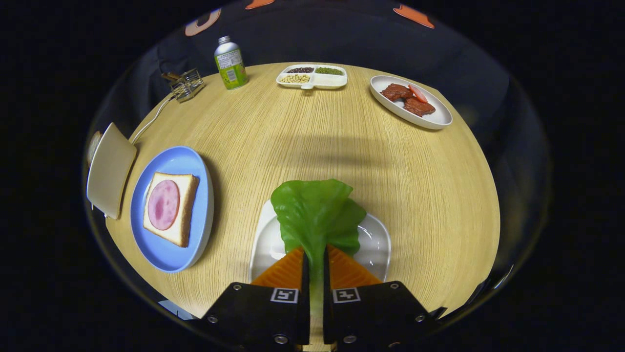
I'd like the distance from the camera to the round wooden table @ 302,142. [centimetres] 21.5 centimeters
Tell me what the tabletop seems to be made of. It seems to be made of light-coloured wood or a wood-look laminate.
Tell me how far into the scene the blue plate @ 195,169 sits, measured from the camera. [centimetres] 17.7 centimeters
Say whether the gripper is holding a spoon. No, the gripper is not holding a spoon.
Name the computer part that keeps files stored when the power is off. The storage drive, such as an SSD
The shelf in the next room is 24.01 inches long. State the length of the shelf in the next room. 24.01 inches
dist the white tray @ 373,244 to the round wooden table @ 302,142? [centimetres] 17.2 centimeters
Distance of the white tray @ 373,244 from the lens? [centimetres] 15.0 centimeters
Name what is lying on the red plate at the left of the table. The plate is blue; it holds bread with a pink slice on top.
